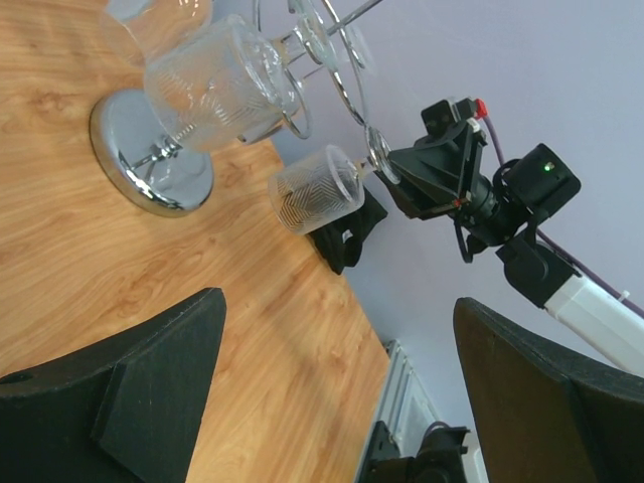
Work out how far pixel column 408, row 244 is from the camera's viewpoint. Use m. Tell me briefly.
Roughly 0.802 metres.
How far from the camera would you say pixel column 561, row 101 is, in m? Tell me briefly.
Close to 0.639 metres.
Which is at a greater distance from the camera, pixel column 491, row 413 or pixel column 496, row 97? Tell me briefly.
That's pixel column 496, row 97.
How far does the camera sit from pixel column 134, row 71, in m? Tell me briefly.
Close to 0.511 metres.
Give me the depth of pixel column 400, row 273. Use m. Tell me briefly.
About 0.828 metres.
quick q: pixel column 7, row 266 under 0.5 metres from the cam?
yep
